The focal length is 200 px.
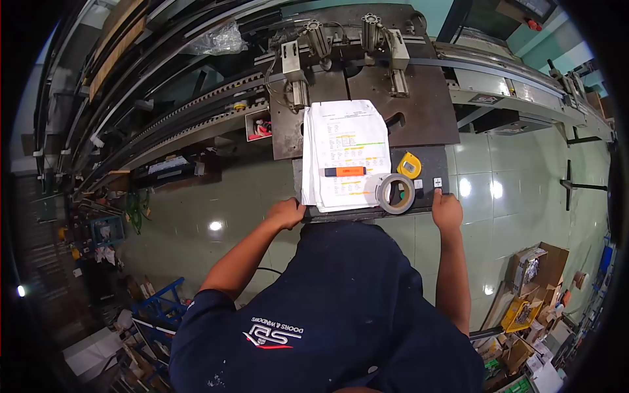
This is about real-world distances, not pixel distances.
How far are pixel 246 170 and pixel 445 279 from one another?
1.58m

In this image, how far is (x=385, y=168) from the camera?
0.54 m

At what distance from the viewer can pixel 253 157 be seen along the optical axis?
1.57 meters

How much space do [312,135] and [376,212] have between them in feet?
0.97

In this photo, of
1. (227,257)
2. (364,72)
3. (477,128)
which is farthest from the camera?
(477,128)

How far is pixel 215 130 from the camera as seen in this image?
0.73 meters

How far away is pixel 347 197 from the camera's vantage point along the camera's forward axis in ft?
1.84

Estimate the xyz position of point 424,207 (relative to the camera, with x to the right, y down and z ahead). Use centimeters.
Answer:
(33.8, 3.0, 56.1)

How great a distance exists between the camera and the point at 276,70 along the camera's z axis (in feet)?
1.95

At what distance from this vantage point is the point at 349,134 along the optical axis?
0.54 m

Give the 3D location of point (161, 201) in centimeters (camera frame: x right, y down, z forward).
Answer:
(-188.0, 4.7, 194.6)

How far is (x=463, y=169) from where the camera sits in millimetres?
1309

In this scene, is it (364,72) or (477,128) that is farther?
(477,128)

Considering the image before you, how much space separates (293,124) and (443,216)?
0.50 m

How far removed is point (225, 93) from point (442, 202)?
2.672 ft

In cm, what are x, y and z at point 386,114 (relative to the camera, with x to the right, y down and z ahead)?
(20.6, -24.4, 53.2)

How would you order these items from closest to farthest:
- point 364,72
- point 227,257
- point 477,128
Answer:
point 227,257
point 364,72
point 477,128

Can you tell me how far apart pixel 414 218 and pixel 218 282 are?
55.77 inches

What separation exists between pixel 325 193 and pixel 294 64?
38.3cm

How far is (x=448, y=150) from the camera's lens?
130.4 cm

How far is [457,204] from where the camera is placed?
45.1 centimetres
